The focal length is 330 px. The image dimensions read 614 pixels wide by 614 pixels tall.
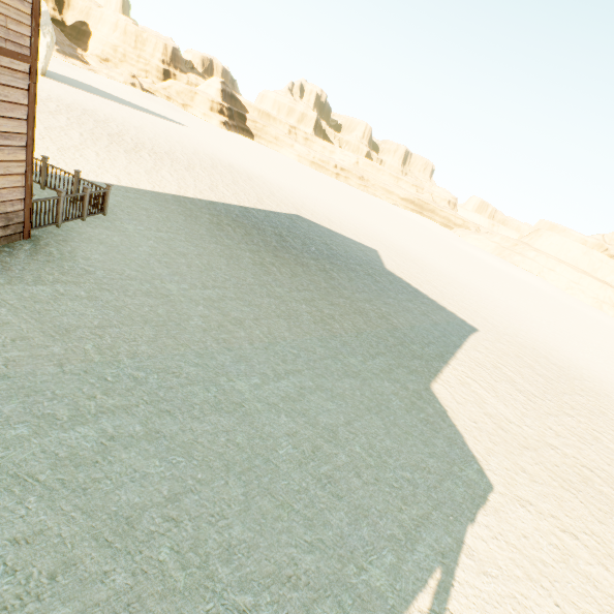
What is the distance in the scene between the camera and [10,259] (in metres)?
6.88

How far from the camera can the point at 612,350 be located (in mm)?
30179

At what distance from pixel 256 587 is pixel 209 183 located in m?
21.6

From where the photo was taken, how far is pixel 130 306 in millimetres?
7185

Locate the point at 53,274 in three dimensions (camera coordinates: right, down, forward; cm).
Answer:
(-545, -70, 704)

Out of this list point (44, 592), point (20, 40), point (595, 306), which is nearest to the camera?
point (44, 592)

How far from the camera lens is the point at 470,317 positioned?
1903 cm

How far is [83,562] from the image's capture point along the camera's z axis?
3273 millimetres

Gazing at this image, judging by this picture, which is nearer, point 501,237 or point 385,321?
point 385,321

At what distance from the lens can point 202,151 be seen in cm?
3270

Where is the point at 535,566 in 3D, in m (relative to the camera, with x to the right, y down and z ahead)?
(3.91, 4.44, 5.60)

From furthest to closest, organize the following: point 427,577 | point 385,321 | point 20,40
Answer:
point 385,321 → point 20,40 → point 427,577

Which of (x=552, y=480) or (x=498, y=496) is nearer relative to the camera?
(x=498, y=496)

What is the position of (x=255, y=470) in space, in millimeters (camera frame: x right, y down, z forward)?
(-787, 2503, 4979)

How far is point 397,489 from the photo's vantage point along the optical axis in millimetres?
5813

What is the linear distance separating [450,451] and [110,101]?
1824 inches

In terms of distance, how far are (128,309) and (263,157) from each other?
55.6 metres

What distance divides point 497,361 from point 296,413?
11511 mm

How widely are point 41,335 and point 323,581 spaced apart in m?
5.73

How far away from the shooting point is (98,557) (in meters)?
3.36

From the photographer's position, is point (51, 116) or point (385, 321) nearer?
point (385, 321)

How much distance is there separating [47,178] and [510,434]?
1574cm

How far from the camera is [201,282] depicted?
943 centimetres
